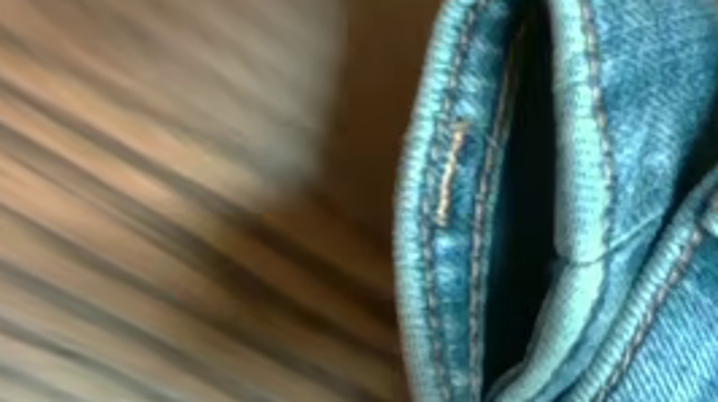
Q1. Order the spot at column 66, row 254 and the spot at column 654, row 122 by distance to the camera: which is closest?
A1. The spot at column 654, row 122 sits closer.

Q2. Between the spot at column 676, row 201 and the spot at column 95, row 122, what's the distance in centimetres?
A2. Around 7.1 cm, point to point.

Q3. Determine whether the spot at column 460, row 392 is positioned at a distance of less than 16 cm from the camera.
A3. yes

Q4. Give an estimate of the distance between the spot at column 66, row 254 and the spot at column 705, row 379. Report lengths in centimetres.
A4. 8.0 cm or so.

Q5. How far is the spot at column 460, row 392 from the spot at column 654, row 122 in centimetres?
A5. roughly 3.6 cm

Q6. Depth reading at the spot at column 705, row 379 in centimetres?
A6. The depth is 9.4 cm.

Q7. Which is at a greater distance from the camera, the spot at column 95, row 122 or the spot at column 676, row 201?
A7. The more distant is the spot at column 95, row 122.

